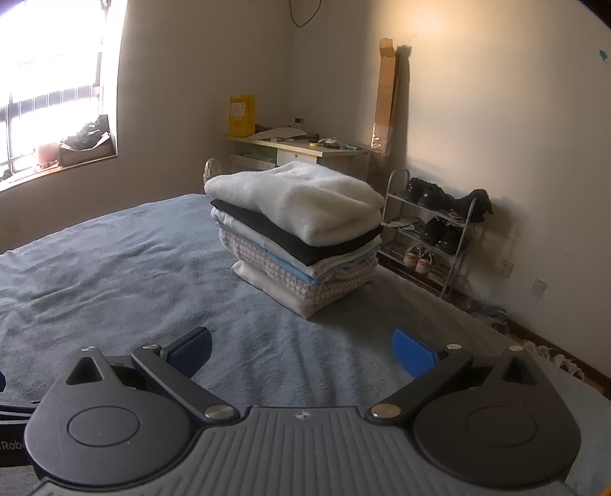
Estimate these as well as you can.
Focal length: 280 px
Camera-to-shoe rack located at (432,233) range?
(A) 1.27 meters
(B) 0.68 meters
(A)
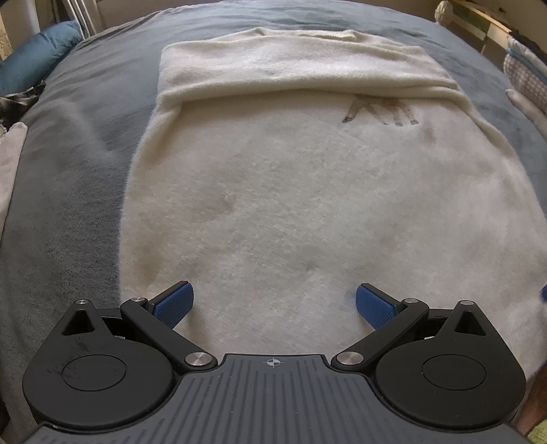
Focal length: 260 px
Camera-to-grey-blue bed cover located at (68,205) range?
(A) 0.12 meters
(B) 0.32 meters
(C) 0.19 meters
(C)
